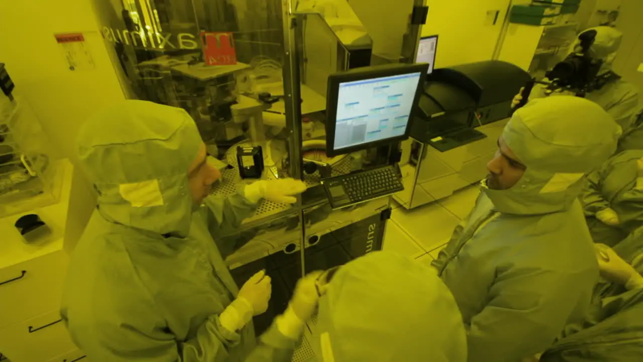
- the computer monitor at column 371, row 106 length: 1.6 feet
- farther item, the black keyboard at column 362, row 186 vs the green object on shelf at column 535, row 10: the green object on shelf
- depth reading for the computer monitor at column 371, row 106: 4.7 feet
- true width of the computer monitor at column 371, row 106: 1.1 feet
